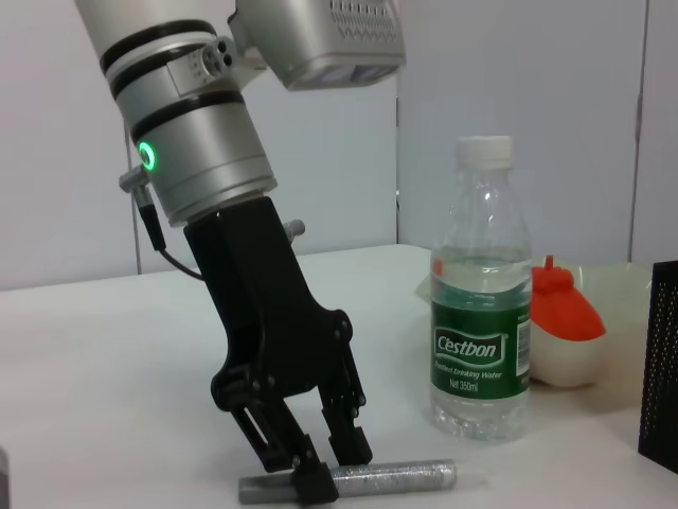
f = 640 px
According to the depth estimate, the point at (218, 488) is 34 cm from the camera.
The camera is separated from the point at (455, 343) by 37 cm.
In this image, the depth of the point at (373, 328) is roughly 60 cm.
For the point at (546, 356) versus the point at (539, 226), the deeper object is the point at (539, 226).
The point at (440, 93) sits 90 cm from the camera.
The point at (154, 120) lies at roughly 29 cm from the camera.
